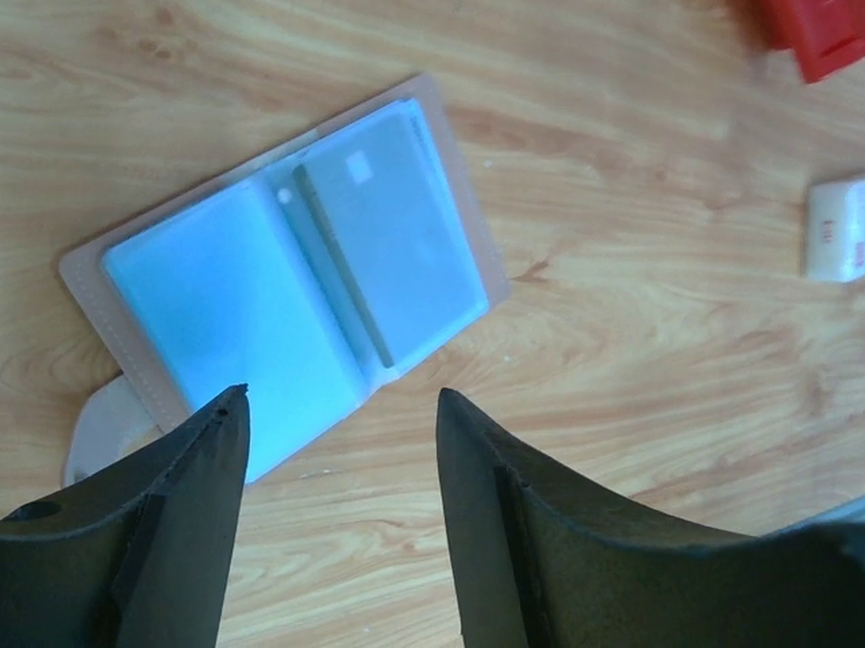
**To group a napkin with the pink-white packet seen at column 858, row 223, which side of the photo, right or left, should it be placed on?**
Right

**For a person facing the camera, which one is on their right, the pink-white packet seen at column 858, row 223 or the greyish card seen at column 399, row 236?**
The greyish card

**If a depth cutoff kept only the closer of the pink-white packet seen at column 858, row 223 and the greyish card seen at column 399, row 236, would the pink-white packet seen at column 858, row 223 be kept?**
No

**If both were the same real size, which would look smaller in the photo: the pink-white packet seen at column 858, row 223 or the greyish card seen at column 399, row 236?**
The pink-white packet

